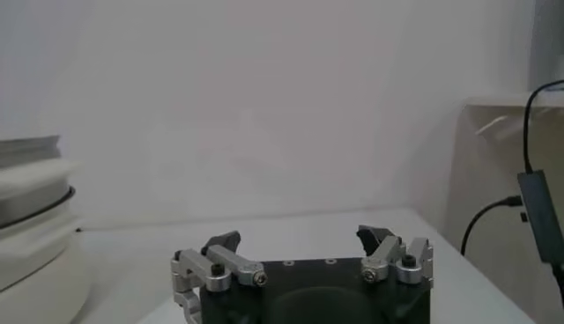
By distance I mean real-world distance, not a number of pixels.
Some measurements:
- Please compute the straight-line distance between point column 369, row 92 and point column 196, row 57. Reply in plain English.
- The segment joining point column 369, row 92 and point column 196, row 57 has a length of 33.5 centimeters.
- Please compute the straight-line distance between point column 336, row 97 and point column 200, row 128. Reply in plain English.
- The segment joining point column 336, row 97 and point column 200, row 128 has a length of 27.5 centimeters.
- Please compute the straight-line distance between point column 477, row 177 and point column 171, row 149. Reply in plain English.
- The segment joining point column 477, row 177 and point column 171, row 149 has a length of 62.1 centimeters.
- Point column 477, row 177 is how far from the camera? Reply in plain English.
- From the lens, point column 477, row 177 is about 57.5 centimeters away.
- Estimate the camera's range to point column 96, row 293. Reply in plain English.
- Seen from the camera, point column 96, row 293 lies at a depth of 41.0 centimeters.
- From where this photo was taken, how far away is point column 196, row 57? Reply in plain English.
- The range from the camera to point column 196, row 57 is 54.6 centimeters.
